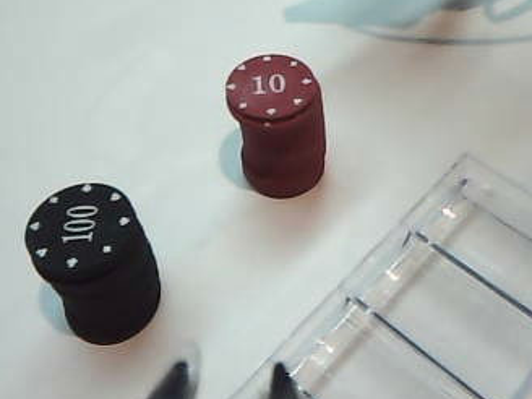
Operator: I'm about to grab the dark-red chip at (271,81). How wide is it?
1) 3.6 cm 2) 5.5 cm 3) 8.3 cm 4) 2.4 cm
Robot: 1) 3.6 cm
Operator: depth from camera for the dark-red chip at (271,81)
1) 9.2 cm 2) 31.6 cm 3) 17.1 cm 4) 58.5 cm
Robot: 2) 31.6 cm
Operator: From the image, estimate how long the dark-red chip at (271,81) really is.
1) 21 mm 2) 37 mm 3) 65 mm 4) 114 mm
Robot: 3) 65 mm
